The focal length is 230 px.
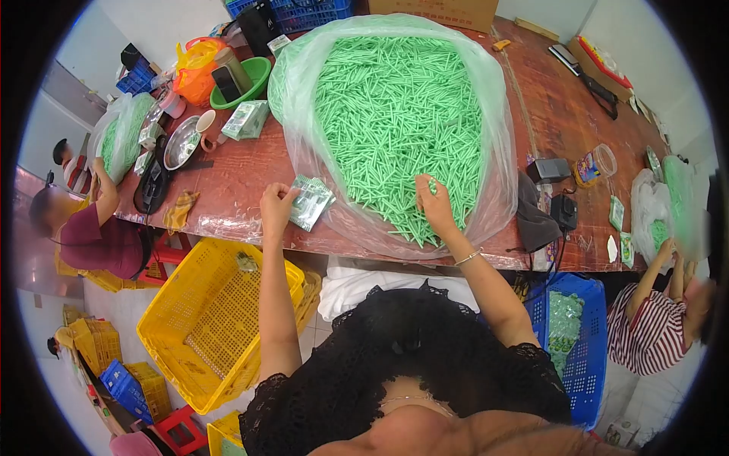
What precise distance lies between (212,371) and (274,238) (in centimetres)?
78.4

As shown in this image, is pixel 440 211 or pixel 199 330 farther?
pixel 199 330

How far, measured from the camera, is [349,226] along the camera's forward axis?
0.510m

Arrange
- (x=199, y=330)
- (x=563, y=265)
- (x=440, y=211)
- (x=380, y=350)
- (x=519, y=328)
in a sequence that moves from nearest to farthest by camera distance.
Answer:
(x=380, y=350) < (x=519, y=328) < (x=440, y=211) < (x=563, y=265) < (x=199, y=330)

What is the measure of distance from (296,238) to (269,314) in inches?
7.60

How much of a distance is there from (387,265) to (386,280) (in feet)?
0.192

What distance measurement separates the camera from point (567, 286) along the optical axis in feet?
2.106

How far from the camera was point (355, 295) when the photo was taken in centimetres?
56.3

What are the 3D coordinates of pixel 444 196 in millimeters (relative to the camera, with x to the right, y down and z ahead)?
(136, -60, 412)

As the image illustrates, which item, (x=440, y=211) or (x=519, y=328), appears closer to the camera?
(x=519, y=328)

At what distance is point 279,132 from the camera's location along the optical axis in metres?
0.582

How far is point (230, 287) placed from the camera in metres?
0.886

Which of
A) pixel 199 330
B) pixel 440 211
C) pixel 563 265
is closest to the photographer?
pixel 440 211

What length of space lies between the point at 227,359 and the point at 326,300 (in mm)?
608

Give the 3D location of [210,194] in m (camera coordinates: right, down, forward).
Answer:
(-0.471, -0.101, 0.564)

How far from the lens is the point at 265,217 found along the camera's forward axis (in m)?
0.440

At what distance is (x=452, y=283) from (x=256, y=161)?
62.8 centimetres

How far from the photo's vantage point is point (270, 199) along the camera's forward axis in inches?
17.56

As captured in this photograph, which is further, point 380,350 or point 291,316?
point 291,316

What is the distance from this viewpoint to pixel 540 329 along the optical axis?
1.690 ft

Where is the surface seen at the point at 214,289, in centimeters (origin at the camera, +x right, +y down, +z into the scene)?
(-67.8, 26.3, 82.6)

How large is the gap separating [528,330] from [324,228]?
18.18 inches

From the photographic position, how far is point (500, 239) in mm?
481
